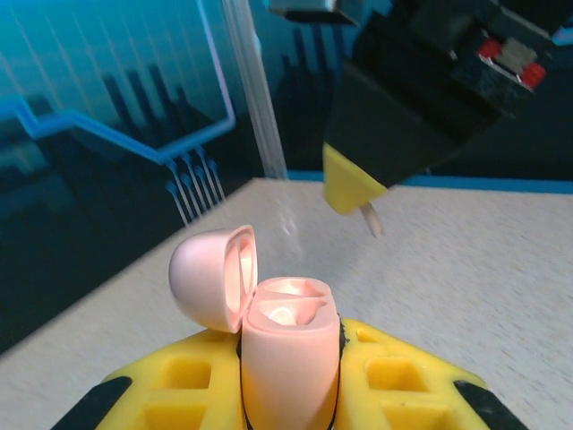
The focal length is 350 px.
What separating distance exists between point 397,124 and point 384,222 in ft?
1.395

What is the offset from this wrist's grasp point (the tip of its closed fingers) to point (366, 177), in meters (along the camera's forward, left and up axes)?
(0.061, -0.034, 0.050)

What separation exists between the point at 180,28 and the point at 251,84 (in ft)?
0.610

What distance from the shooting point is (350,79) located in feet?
0.462

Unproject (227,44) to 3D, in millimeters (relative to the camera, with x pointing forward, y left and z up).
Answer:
(727, 123, 356)

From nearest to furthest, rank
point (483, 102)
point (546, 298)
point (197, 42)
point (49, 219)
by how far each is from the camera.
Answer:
1. point (483, 102)
2. point (546, 298)
3. point (49, 219)
4. point (197, 42)

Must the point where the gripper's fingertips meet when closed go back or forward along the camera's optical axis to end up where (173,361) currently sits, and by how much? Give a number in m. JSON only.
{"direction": "back", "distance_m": 0.023}

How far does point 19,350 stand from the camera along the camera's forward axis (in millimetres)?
461

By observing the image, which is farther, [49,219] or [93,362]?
[49,219]

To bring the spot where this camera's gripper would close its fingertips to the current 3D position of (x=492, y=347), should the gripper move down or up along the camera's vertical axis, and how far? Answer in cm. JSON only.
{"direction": "down", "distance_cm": 8.8}

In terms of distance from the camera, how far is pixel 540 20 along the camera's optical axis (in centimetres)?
9.7

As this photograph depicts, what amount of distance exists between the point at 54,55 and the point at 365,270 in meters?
0.518

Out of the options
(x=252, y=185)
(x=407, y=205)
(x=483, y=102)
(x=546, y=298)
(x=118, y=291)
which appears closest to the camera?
(x=483, y=102)

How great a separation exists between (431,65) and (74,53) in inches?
21.45

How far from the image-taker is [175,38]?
631 millimetres

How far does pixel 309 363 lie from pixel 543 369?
326 millimetres

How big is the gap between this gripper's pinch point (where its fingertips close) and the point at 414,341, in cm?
29.2

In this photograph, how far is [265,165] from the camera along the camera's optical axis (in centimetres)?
85.7

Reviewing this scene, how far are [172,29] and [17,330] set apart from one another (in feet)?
1.766

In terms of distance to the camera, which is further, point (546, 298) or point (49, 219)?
point (49, 219)

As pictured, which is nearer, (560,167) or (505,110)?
(505,110)

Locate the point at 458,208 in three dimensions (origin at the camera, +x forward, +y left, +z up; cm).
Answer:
(53.6, -26.6, 1.0)

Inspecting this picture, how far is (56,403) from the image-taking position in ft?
1.212

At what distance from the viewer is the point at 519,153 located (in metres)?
0.568

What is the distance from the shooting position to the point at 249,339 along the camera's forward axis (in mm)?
67

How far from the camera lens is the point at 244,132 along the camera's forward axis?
2.607 ft

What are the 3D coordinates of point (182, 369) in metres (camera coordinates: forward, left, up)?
(0.069, 0.021, -0.031)
